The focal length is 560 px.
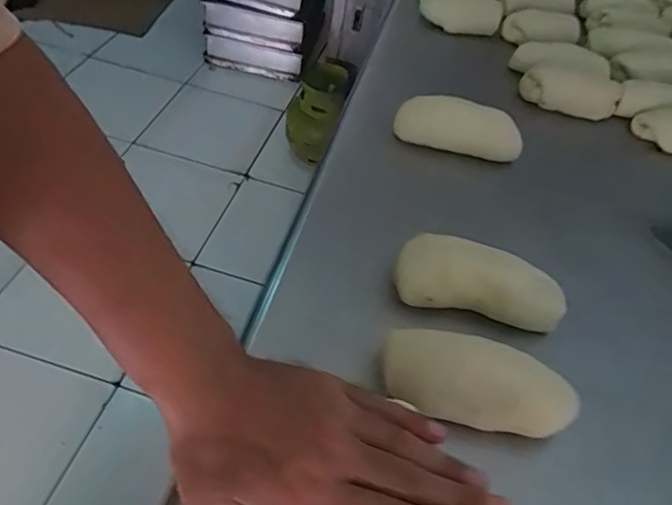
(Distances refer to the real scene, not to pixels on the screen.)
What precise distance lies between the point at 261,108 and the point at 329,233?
1.582 metres

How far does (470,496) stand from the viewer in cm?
29.6

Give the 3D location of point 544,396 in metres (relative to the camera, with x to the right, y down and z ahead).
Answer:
(0.133, 0.092, 0.358)

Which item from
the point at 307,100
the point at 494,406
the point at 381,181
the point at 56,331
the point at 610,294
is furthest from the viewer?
the point at 307,100

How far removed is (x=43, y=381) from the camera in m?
1.319

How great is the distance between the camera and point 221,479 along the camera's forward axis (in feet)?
0.898

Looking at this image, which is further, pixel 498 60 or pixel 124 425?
pixel 124 425

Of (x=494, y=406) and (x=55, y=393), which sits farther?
(x=55, y=393)

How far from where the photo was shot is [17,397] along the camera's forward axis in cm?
128.1

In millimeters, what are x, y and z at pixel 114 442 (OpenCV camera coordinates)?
(-486, 417, 1229)

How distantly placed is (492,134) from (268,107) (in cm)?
184.8

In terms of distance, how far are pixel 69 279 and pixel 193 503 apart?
13.0cm

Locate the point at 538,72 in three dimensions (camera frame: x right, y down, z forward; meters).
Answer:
(0.235, -0.208, 0.645)

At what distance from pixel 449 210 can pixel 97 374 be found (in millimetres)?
1030

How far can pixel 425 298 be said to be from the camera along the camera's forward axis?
1.392 ft

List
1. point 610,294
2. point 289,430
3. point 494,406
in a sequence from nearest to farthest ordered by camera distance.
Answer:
point 289,430
point 494,406
point 610,294

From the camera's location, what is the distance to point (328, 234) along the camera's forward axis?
0.836 m

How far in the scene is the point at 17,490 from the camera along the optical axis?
46.03 inches

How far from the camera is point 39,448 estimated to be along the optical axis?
1.212 metres

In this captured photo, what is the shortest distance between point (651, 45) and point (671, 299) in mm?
439

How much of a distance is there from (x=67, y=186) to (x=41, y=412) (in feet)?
3.862

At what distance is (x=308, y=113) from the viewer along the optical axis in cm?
185.2

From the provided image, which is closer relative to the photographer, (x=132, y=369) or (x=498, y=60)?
(x=132, y=369)
